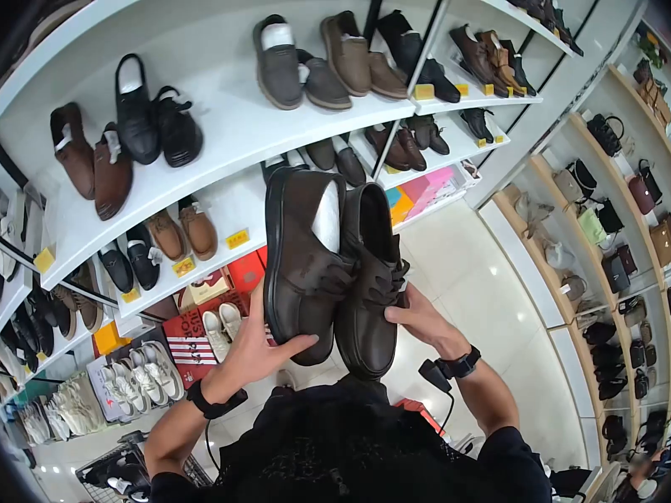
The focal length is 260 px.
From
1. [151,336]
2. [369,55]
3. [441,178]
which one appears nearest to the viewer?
[369,55]

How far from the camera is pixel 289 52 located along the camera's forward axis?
0.44 meters

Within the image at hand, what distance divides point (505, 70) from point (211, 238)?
1355mm

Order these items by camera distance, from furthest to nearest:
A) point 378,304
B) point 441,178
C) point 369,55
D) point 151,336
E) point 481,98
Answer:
1. point 441,178
2. point 151,336
3. point 481,98
4. point 369,55
5. point 378,304

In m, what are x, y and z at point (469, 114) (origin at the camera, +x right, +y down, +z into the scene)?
(0.740, -0.763, 1.147)

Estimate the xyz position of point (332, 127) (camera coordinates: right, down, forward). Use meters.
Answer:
(-0.010, -0.285, 0.545)

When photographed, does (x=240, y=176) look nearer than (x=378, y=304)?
No

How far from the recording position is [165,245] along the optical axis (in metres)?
0.69

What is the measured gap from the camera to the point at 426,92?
62.3cm

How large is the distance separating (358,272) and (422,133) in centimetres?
99.7

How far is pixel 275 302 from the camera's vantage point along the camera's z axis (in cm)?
32.0

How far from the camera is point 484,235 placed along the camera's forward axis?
190.0 centimetres

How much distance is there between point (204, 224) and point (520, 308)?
224.1cm

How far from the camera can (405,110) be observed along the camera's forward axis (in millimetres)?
612

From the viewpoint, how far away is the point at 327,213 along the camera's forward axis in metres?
0.31

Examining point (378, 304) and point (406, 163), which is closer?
point (378, 304)

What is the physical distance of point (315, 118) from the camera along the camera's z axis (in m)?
0.54

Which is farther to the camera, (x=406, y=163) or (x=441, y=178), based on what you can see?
(x=441, y=178)

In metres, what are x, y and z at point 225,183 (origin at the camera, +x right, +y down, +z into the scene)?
(-0.420, -0.257, 0.897)

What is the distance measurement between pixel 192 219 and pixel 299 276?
619 mm

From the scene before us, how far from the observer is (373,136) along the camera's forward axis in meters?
1.05

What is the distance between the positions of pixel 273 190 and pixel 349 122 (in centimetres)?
34.7

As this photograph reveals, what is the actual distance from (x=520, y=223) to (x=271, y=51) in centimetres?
210.1
